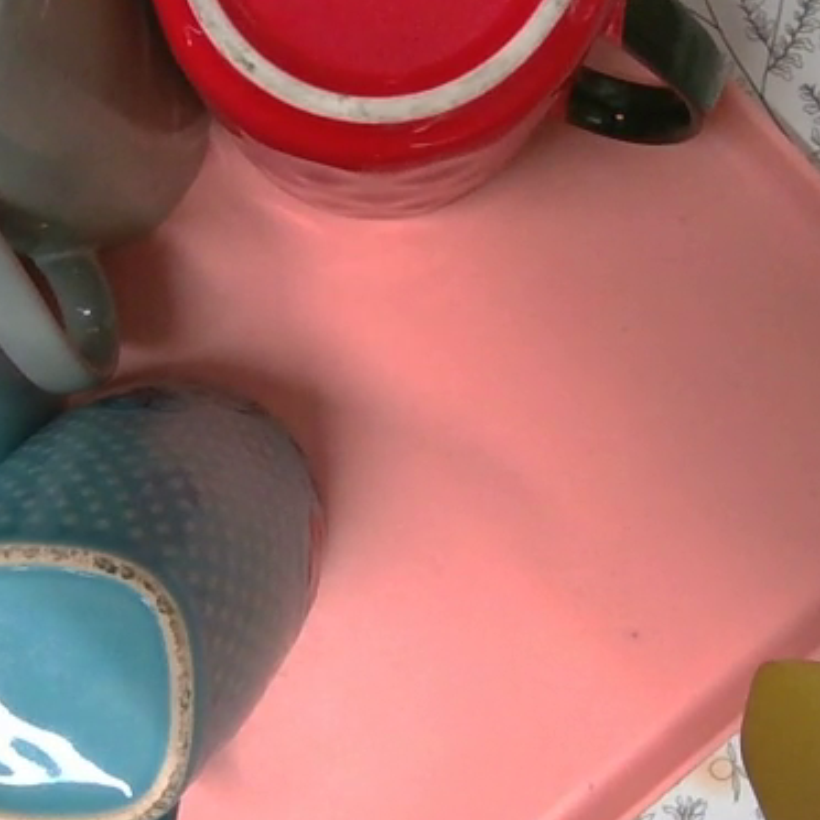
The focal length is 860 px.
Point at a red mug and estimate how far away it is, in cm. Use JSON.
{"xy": [380, 16], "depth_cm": 14.3}
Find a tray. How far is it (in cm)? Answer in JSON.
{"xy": [640, 419], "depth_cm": 22.9}
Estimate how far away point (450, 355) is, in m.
0.230
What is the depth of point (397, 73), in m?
0.143
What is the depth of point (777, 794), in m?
0.089
